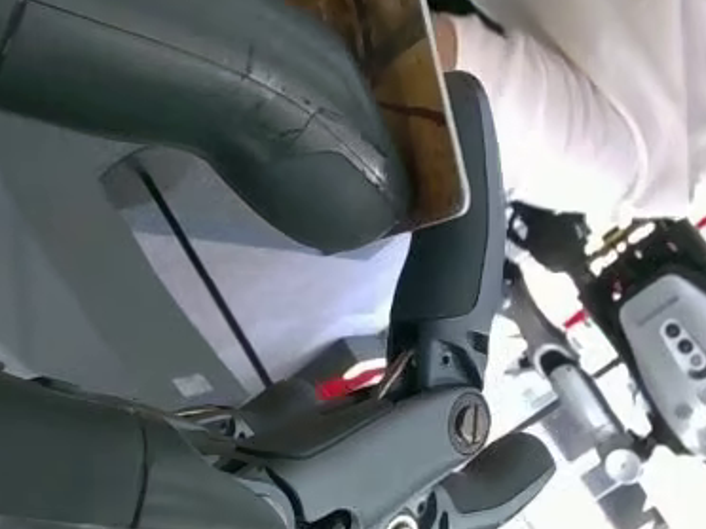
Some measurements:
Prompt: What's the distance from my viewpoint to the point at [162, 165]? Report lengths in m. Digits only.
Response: 2.322

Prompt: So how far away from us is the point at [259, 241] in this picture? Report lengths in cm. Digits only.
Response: 317.8

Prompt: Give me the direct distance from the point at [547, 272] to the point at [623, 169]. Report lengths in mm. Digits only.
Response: 1403

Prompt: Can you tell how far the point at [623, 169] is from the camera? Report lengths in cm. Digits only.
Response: 64.1

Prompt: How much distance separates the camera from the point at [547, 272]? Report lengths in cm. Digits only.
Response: 201.5

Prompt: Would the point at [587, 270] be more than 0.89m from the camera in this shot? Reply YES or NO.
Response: YES.

